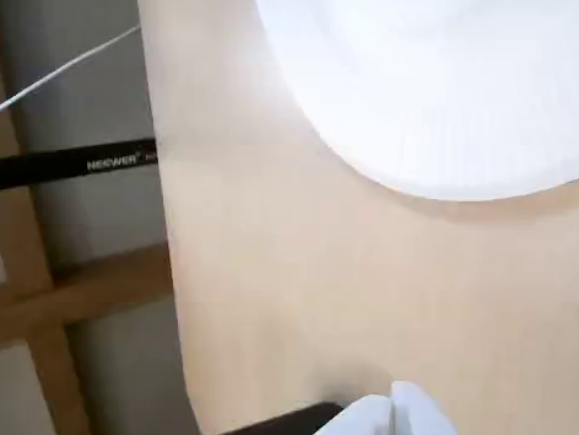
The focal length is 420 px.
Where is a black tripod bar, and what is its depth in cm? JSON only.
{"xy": [39, 171], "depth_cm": 38.6}
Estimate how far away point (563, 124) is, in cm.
9.9
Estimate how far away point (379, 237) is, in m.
0.16
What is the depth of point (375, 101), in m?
0.14
